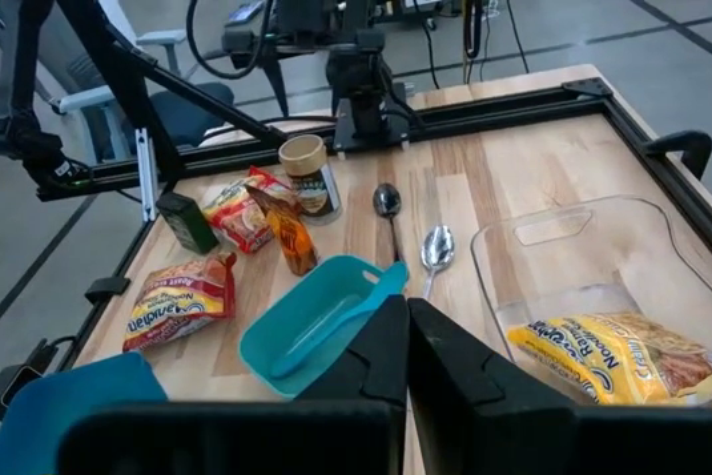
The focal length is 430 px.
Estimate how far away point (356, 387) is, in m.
0.061
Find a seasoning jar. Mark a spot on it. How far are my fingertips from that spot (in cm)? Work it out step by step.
Where the fingertips would meet: pixel (409, 314), depth ≈ 10.9 cm
Seasoning jar: pixel (304, 158), depth ≈ 53.6 cm
Forward = object depth − fingertip depth = 53.6 − 10.9 = 42.7 cm
Right of the fingertips ≈ -8.9 cm
Down from the fingertips ≈ -12.0 cm
Total distance = √(forward² + right² + down²) = √(42.7² + (-8.9)² + (-12.0)²) = 45.2 cm
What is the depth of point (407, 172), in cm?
66.2
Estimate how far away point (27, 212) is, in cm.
248.2
